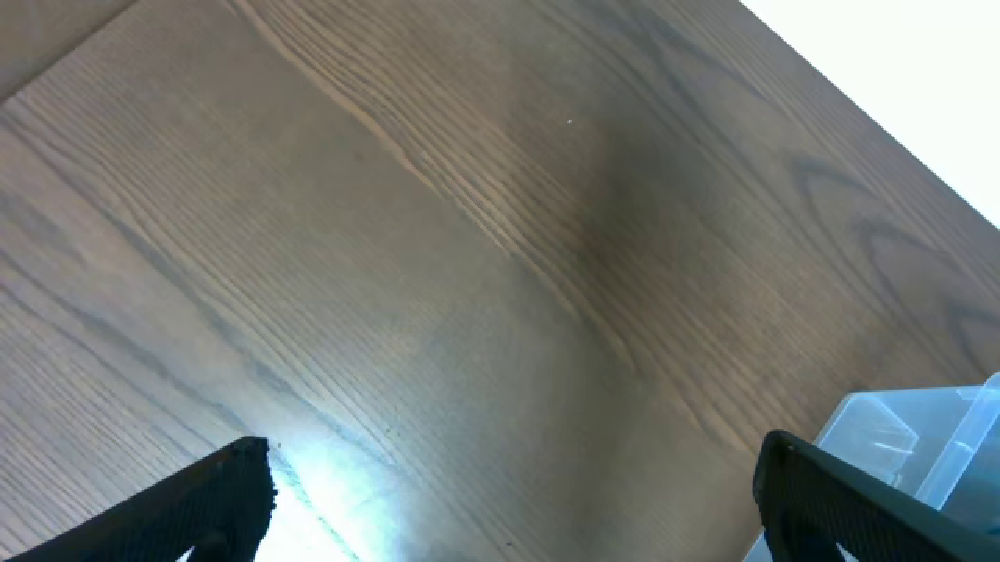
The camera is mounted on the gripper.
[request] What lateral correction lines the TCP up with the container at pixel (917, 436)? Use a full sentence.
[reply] Seen from the wrist camera, the container at pixel (917, 436) is offset from the fingertips by 29.9 cm right.
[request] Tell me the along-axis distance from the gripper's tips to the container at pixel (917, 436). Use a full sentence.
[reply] Counting only the direction the gripper points, the container at pixel (917, 436) is ahead of the jaw tips by 20.6 cm.
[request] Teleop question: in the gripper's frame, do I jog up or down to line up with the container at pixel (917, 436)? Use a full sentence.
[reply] In the end effector's frame, pointing straight at the container at pixel (917, 436) requires the gripper to move down.
